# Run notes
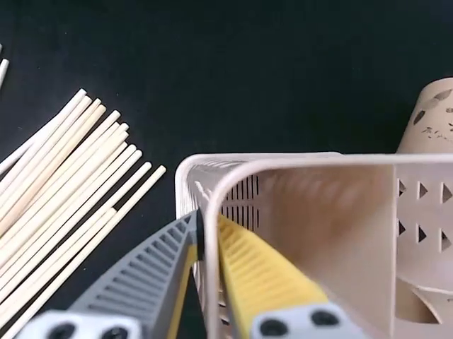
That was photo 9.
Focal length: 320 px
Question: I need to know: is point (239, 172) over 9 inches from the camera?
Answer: No.

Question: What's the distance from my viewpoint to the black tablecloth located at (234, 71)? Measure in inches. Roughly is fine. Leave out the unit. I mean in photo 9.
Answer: 11

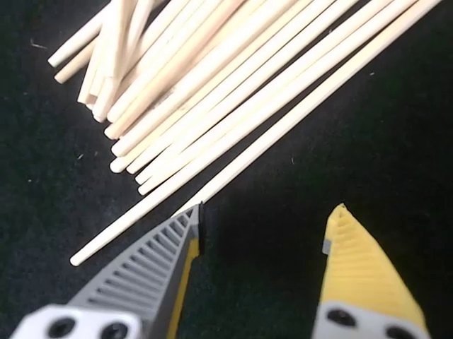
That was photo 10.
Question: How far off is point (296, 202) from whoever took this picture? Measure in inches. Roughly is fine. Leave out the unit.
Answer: 5

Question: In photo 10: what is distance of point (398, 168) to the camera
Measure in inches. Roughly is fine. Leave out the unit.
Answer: 5

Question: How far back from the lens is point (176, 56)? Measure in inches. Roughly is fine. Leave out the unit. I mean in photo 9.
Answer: 10

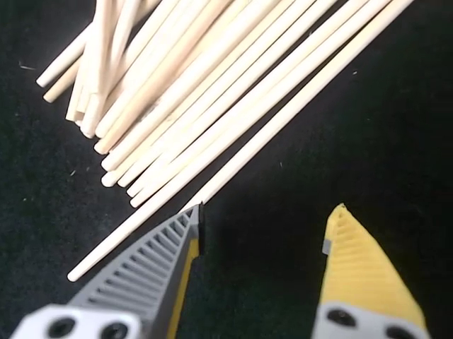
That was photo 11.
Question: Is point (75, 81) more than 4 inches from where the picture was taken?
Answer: Yes.

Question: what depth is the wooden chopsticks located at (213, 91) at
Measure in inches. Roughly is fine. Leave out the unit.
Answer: 5

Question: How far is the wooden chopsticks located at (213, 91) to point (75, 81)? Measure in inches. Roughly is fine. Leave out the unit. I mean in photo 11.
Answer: 2

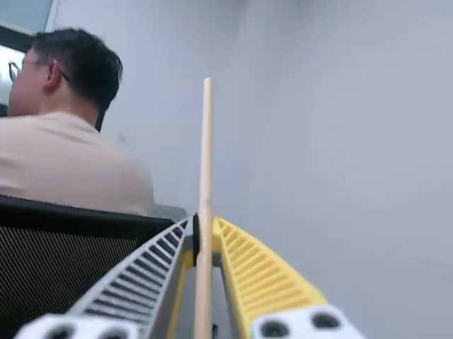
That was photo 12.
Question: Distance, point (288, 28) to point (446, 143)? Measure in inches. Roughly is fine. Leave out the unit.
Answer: 30

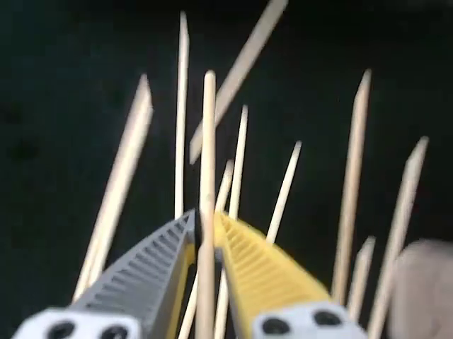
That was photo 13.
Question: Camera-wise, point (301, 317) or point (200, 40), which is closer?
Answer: point (301, 317)

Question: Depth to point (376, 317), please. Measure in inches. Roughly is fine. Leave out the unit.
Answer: 8

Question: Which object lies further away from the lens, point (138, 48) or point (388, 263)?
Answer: point (138, 48)

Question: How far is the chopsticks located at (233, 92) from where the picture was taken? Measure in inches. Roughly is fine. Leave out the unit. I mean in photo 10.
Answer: 5

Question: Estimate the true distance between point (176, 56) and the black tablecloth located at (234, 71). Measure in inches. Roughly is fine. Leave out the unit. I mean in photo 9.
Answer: 2

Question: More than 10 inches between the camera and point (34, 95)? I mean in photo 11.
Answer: No.

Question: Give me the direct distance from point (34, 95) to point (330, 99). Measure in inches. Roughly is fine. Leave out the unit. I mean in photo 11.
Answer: 5

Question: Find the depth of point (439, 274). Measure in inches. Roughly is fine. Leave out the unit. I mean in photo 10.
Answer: 5

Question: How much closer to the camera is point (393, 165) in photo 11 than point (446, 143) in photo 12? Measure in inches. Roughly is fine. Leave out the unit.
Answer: 23

